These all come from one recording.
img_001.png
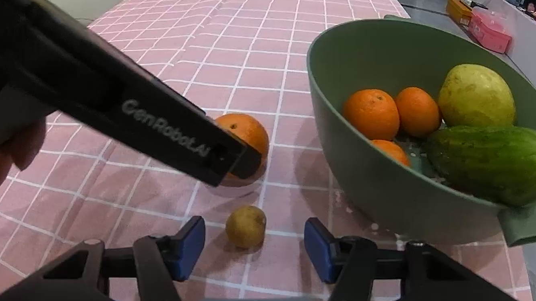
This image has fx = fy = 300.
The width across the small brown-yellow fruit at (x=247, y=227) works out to 23 mm.
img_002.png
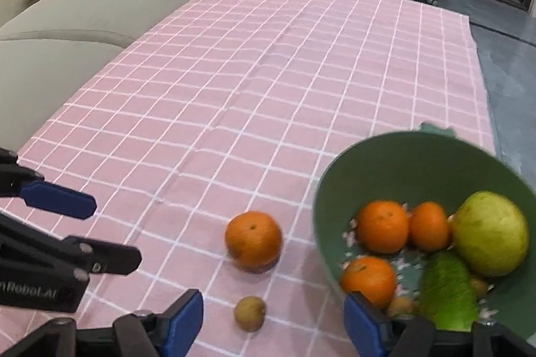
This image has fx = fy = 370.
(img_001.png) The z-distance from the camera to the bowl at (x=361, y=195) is 152 mm.
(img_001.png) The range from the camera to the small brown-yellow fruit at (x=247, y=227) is 162 mm.
